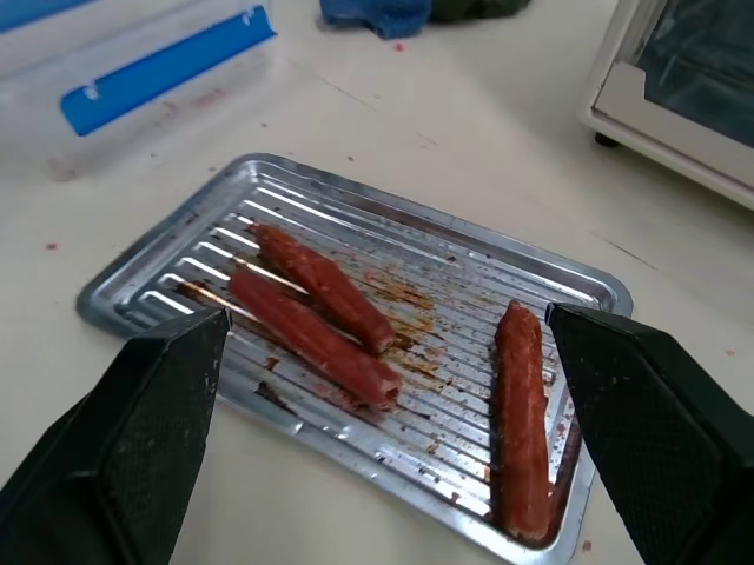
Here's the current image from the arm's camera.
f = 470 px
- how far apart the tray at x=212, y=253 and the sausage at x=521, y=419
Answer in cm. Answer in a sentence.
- The distance separating the tray at x=212, y=253 and the sausage at x=521, y=419 is roughly 17.8 centimeters.
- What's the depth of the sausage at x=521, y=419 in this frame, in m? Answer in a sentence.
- The camera is separated from the sausage at x=521, y=419 by 0.177 meters.
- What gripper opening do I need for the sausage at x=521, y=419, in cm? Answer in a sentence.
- The sausage at x=521, y=419 is approximately 1.7 centimeters in width.
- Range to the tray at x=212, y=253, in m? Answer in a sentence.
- Along the camera's viewing axis, the tray at x=212, y=253 is 0.255 meters out.
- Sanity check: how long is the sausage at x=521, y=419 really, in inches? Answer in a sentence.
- The longest measurement of the sausage at x=521, y=419 is around 3.8 inches.
